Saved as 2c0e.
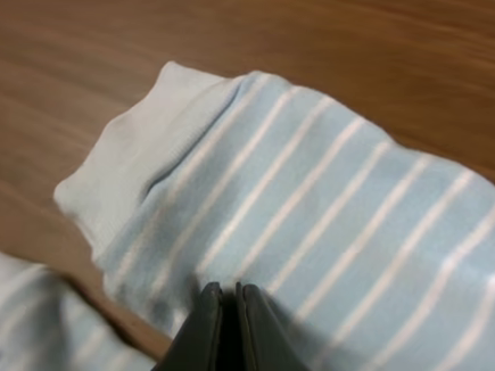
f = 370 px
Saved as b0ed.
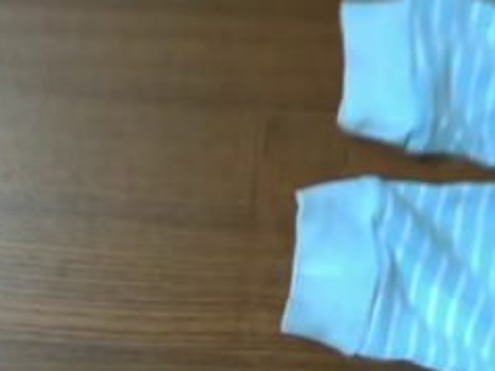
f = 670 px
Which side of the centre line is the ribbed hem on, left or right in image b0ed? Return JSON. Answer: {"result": "right"}
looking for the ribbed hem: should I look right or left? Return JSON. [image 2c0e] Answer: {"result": "left"}
